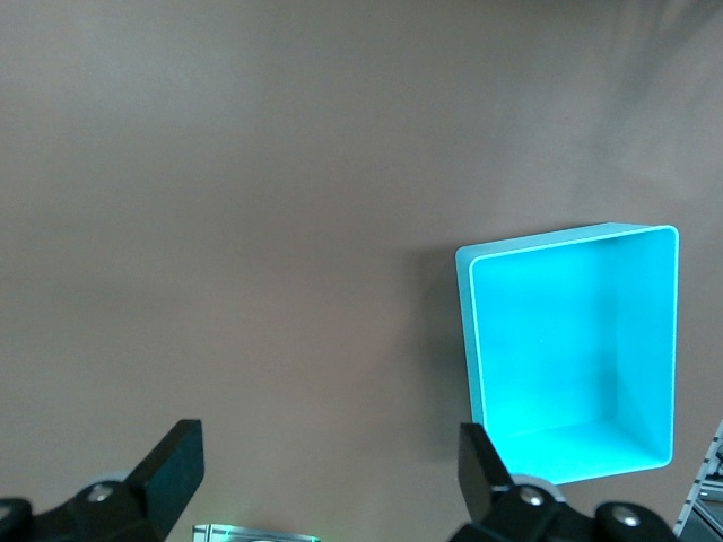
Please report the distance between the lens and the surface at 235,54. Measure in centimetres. 51.1 centimetres
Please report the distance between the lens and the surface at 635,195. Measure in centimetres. 57.8 centimetres
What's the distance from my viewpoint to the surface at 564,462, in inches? 23.4 inches
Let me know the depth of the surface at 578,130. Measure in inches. 21.8 inches
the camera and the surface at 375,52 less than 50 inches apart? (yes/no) yes
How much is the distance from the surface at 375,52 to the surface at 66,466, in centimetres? 71.8 centimetres
